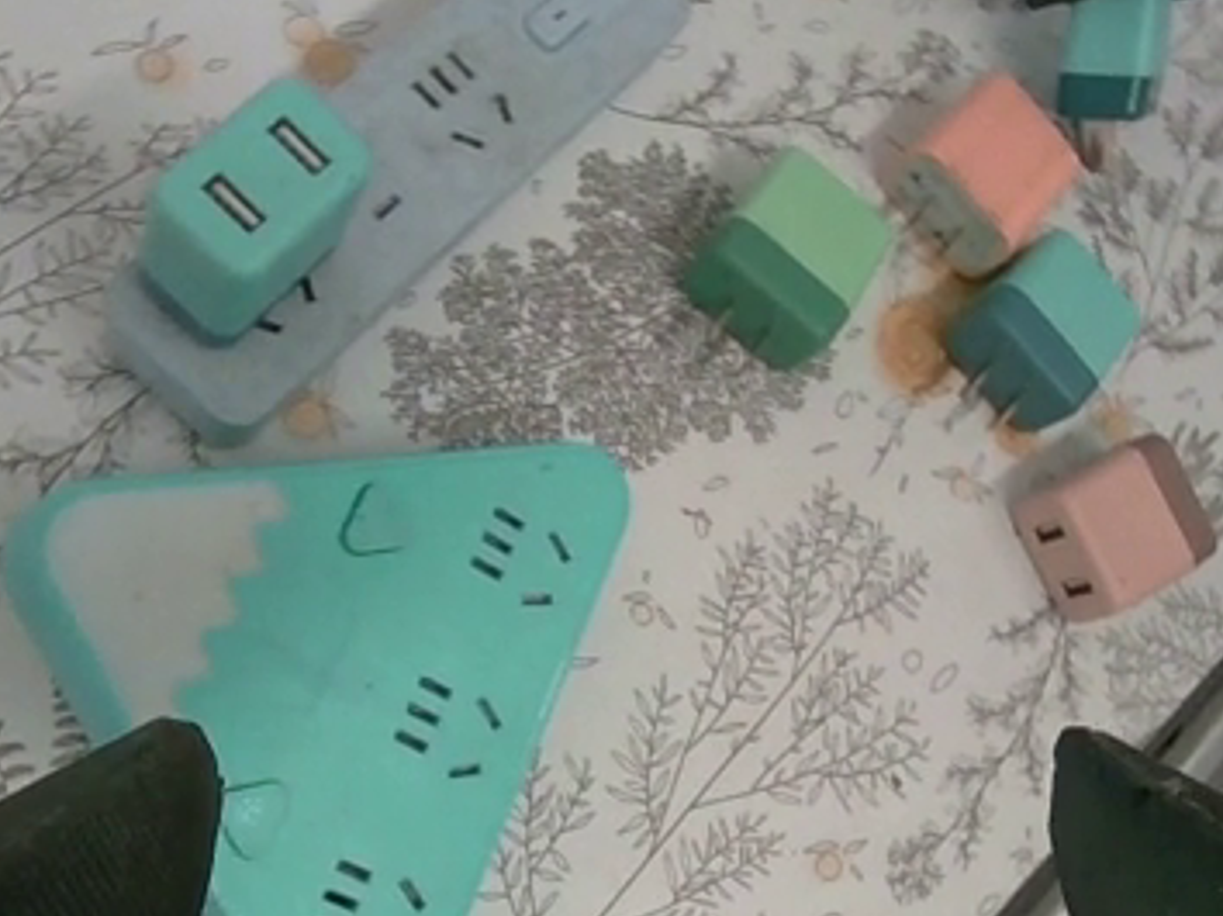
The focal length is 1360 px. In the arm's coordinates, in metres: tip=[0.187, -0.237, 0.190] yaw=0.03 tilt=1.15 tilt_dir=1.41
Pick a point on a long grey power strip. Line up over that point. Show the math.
Long grey power strip: pixel (509, 57)
Going straight down, the gripper lands at: (370, 825)
Error right in the image ~ 0.025 m
Error up in the image ~ 0.187 m
Image right, in the arm's axes = (cos(yaw), sin(yaw)) = (cos(0.03), sin(0.03)) = (1.000, 0.030)
Image up, in the arm's axes = (-sin(yaw), cos(yaw)) = (-0.030, 1.000)
Move = error right * image right + error up * image up = 0.025 * (1.000, 0.030) + 0.187 * (-0.030, 1.000) = (0.019, 0.188) m
Target = tip + move = (0.187, -0.237) + (0.019, 0.188) = (0.206, -0.049) m
Length of the move = sqrt(0.019**2 + 0.188**2) = 0.189 m
Lined up to begin with (within 0.02 m)? 0.189 >= 0.02, so no
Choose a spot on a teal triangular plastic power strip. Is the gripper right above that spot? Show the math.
Teal triangular plastic power strip: pixel (367, 734)
Going straight down, the gripper lands at: (370, 825)
Error right in the image ~ -0.002 m
Error up in the image ~ 0.018 m
Image right, in the arm's axes = (cos(yaw), sin(yaw)) = (cos(0.03), sin(0.03)) = (1.000, 0.030)
Image up, in the arm's axes = (-sin(yaw), cos(yaw)) = (-0.030, 1.000)
Move = error right * image right + error up * image up = -0.002 * (1.000, 0.030) + 0.018 * (-0.030, 1.000) = (-0.003, 0.018) m
Target = tip + move = (0.187, -0.237) + (-0.003, 0.018) = (0.184, -0.219) m
Length of the move = sqrt((-0.003)**2 + 0.018**2) = 0.018 m
Lined up (within 0.02 m)? 0.018 < 0.02, so yes
